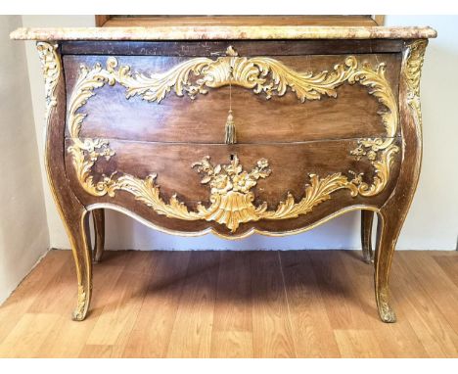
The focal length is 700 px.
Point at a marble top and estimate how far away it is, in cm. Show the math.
Position in the image: (224, 31)
Edge pixels: (10, 34), (435, 31)
Size in the image = √((435 − 10)² + (34 − 31)²) = 425 px
True size ≈ 119.3 cm
Distance from the camera = focal length × true size / size in the image = 700 × 119.3 / 425 = 196.5 cm
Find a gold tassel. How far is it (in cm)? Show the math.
Position in the image: (230, 129)
Edge pixels: (229, 111), (231, 143)
Size in the image = √((231 − 229)² + (143 − 111)²) = 32 px
True size ≈ 9.4 cm
Distance from the camera = focal length × true size / size in the image = 700 × 9.4 / 32 = 205.6 cm
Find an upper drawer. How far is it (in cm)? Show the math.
Position in the image: (254, 97)
Edge pixels: (69, 97), (395, 97)
Size in the image = 395 − 69 = 326 px
True size ≈ 95.1 cm
Distance from the camera = focal length × true size / size in the image = 700 × 95.1 / 326 = 204.2 cm
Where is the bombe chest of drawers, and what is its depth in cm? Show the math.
Position in the image: (231, 131)
Edge pixels: (49, 128), (419, 134)
Size in the image = √((419 − 49)² + (134 − 128)²) = 370 px
True size ≈ 109.4 cm
Distance from the camera = focal length × true size / size in the image = 700 × 109.4 / 370 = 207.0 cm
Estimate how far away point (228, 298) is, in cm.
247.6
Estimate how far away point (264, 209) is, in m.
2.139
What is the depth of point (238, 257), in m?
2.801
